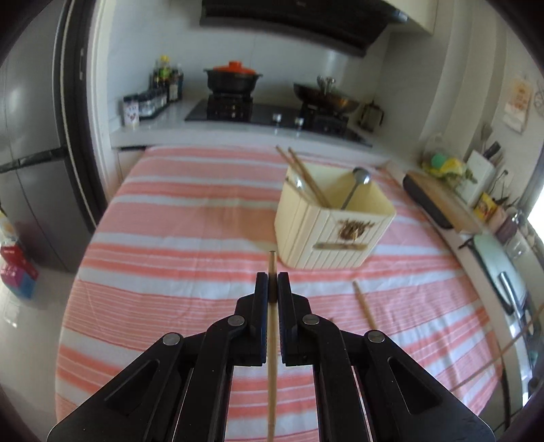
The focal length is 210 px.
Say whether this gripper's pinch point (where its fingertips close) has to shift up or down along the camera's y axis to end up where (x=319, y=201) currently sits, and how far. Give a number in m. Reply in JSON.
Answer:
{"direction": "up", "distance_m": 0.075}

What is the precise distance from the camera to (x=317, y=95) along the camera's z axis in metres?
0.721

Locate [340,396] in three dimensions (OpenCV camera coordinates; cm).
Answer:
(1.9, 4.8, 4.1)

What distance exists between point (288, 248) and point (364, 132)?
1.021m

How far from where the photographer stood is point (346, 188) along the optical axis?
369mm

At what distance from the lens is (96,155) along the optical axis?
1.530 ft

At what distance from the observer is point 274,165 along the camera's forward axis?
1.902ft

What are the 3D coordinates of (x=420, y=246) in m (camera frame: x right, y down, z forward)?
(0.386, 0.054, 0.437)

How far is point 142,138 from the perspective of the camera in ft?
1.768

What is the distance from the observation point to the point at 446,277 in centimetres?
37.3

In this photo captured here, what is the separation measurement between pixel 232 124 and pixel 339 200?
0.470m

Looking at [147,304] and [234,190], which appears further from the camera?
[234,190]

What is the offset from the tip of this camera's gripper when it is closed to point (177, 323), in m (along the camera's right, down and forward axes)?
(-0.118, 0.091, 0.098)

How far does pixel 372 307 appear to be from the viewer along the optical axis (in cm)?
29.6

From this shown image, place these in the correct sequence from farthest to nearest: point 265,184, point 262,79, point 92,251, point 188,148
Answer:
point 262,79, point 188,148, point 265,184, point 92,251

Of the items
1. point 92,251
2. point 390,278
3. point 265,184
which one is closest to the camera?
point 92,251

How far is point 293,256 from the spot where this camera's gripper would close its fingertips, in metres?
0.188

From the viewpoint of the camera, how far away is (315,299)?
295 millimetres

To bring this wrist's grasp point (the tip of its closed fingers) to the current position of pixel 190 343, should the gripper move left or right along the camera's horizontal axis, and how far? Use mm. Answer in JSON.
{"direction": "left", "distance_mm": 31}

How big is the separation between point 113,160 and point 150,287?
1.835 ft

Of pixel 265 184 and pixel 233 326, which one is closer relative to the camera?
pixel 233 326

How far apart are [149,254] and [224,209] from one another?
0.167 metres

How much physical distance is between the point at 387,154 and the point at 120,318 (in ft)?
3.326

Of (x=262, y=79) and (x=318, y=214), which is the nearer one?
(x=318, y=214)

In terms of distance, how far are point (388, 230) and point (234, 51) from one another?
3.600 ft

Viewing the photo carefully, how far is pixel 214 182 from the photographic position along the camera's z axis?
46.3 centimetres

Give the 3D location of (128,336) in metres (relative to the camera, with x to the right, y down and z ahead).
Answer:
(-0.181, 0.142, 0.195)
